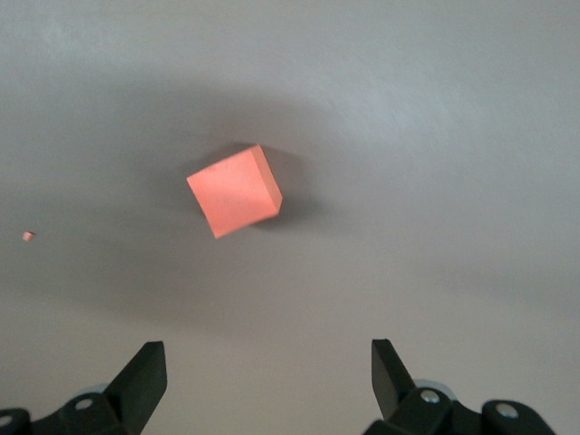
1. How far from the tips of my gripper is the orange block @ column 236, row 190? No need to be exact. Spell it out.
seventeen centimetres
